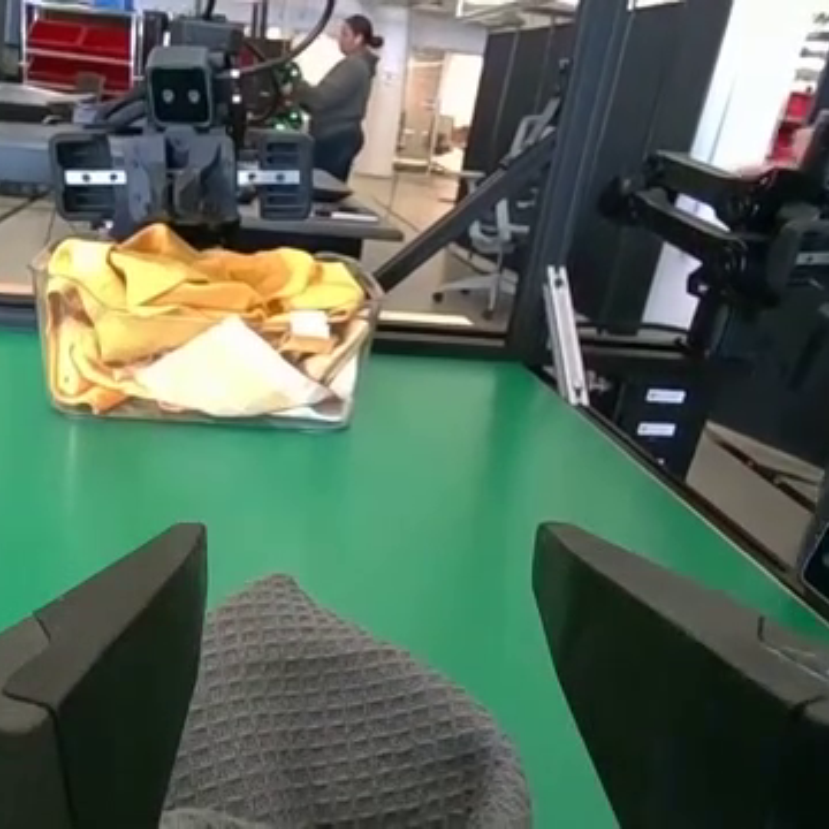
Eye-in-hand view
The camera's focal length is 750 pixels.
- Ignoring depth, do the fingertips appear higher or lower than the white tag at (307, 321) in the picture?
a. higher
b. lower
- b
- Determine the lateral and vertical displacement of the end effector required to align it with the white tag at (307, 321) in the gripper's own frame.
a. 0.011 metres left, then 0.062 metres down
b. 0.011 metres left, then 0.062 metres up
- a
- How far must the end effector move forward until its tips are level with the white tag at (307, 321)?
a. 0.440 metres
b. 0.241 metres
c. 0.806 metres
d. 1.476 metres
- a
